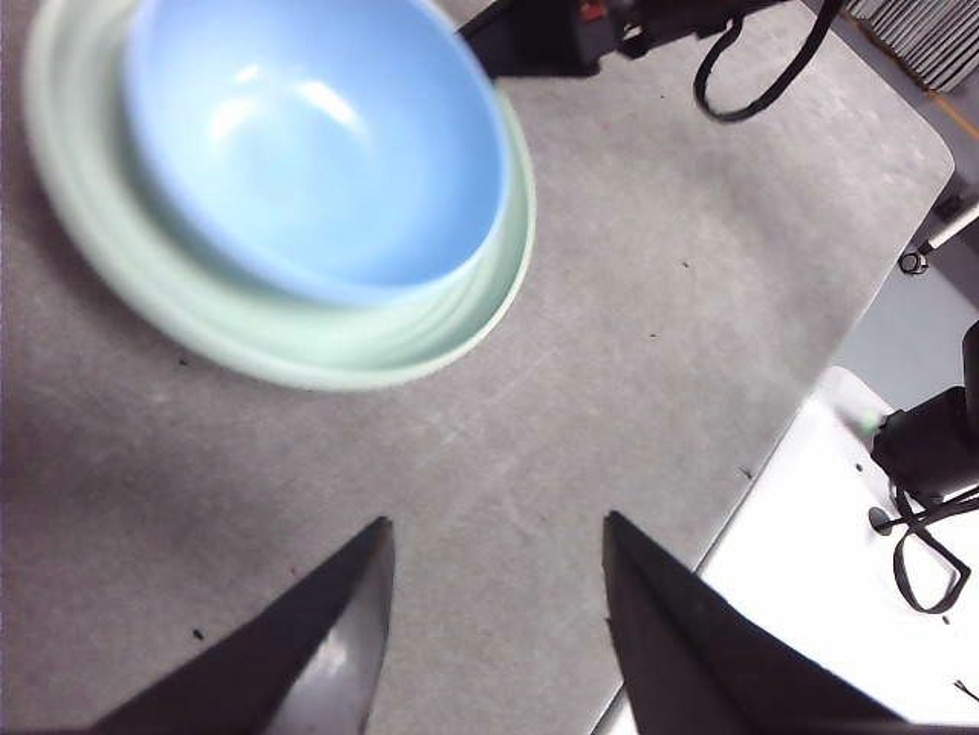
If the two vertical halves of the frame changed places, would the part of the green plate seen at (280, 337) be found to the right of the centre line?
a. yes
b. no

a

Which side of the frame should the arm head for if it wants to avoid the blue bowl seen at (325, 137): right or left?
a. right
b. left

a

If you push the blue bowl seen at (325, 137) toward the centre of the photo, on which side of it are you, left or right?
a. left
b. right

a

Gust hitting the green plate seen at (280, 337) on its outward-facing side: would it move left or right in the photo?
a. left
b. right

b

